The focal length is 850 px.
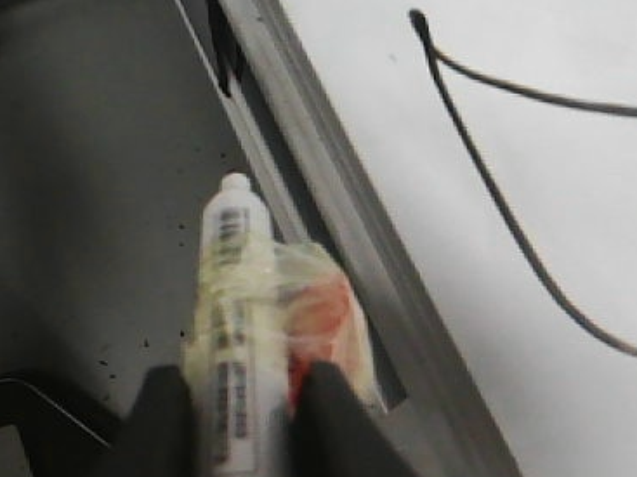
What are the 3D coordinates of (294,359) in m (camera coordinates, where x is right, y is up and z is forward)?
(-0.004, -0.018, 0.126)

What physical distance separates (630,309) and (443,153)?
0.06 metres

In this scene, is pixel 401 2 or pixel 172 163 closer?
pixel 401 2

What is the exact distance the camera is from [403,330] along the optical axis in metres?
0.25

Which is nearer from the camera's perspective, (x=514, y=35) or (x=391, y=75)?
(x=514, y=35)

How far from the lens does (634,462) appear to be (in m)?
0.21

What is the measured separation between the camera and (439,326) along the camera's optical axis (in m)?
0.24

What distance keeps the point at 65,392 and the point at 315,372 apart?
1.06 meters

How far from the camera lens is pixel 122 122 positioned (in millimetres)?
1218

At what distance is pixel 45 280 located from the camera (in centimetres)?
115.2

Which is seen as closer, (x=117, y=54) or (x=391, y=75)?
(x=391, y=75)

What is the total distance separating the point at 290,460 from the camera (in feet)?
0.33

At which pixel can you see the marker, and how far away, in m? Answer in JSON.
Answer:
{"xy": [231, 271], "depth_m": 0.131}

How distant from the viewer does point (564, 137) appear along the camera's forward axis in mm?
216

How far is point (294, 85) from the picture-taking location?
0.882 ft

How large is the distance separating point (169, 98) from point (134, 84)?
0.06 meters

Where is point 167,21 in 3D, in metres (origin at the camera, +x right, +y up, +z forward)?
(-0.228, 0.328, 1.258)

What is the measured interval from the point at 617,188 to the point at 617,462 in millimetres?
66
